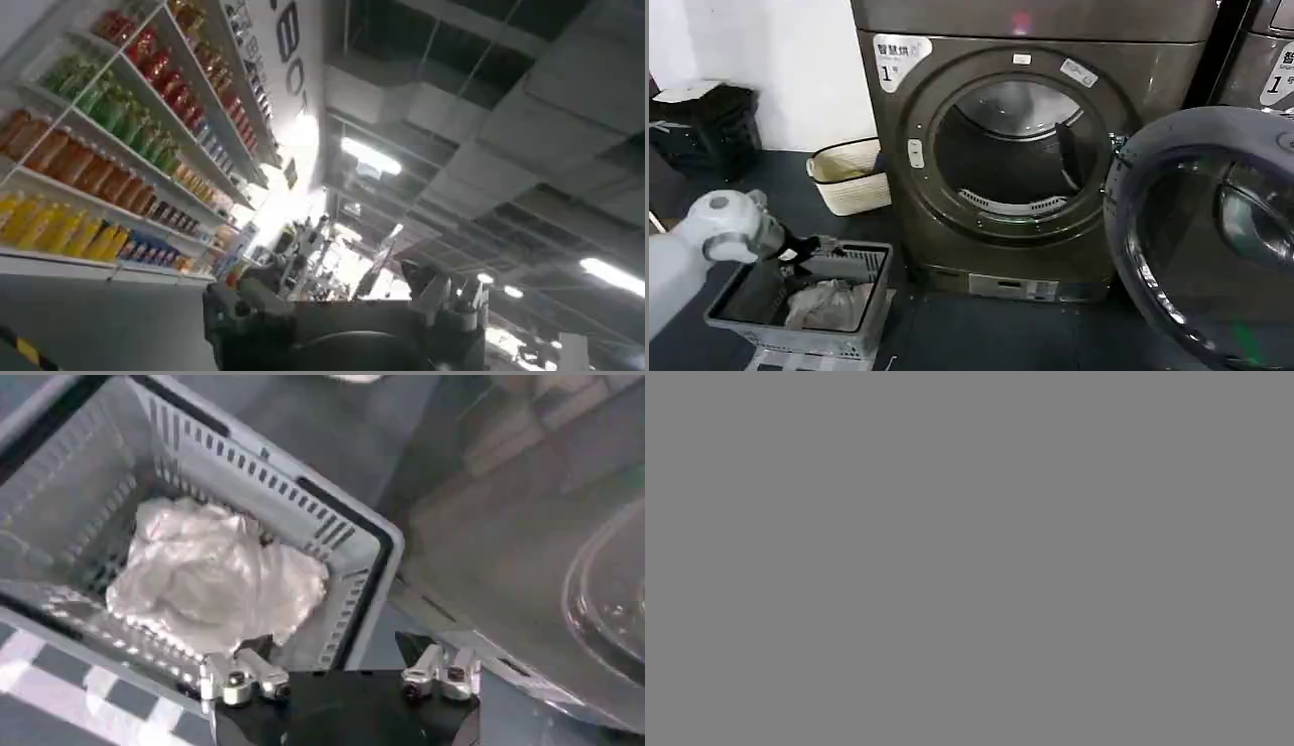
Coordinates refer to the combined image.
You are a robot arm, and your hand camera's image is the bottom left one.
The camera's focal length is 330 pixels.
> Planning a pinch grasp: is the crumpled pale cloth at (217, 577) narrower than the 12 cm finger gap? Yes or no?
no
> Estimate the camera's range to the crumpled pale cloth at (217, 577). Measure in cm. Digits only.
47.1
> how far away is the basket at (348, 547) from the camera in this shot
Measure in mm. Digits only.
462
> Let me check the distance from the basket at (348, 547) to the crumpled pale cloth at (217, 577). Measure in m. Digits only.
0.190
